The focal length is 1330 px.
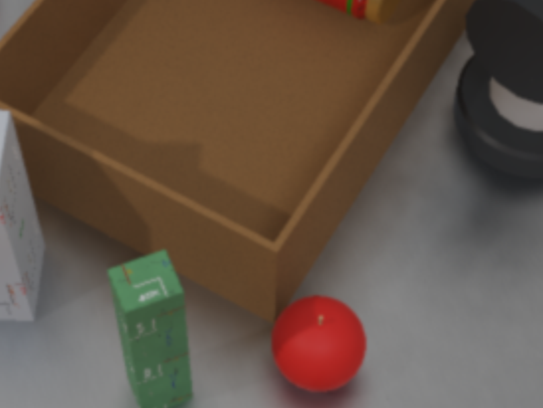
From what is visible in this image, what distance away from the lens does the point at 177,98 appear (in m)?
1.206

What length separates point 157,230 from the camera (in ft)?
3.521

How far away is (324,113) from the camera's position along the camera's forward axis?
3.934ft

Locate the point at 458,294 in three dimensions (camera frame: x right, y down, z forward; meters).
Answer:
(0.154, 0.074, 1.110)

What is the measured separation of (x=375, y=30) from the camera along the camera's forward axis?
4.100 feet

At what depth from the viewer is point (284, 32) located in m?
1.247

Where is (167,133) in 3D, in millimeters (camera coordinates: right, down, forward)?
(-93, -63, 1186)

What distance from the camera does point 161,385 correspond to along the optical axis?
39.84 inches

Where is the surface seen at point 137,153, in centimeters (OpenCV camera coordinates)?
(-11.9, -4.5, 117.4)

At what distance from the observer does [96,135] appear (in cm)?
118.3

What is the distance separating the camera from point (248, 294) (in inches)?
42.26

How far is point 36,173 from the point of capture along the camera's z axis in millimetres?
1114
